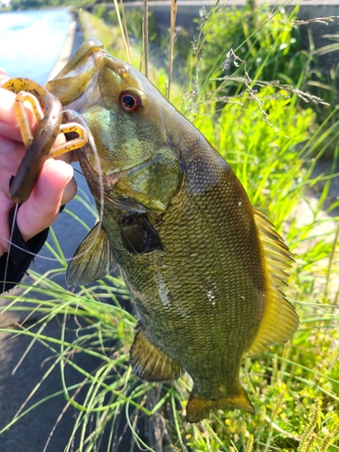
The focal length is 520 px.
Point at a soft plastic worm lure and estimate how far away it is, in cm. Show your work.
Location: (42, 133)
Edge pixels: (25, 200), (42, 87)
Apparent size = √((42 − 25)² + (200 − 87)²) = 114 px
Physical size ≈ 7.0 cm
Depth = focal length × physical size / apparent size = 520 × 7.0 / 114 = 31.9 cm
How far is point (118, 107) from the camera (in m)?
0.373
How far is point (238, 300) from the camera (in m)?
0.442
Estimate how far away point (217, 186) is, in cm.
39.8
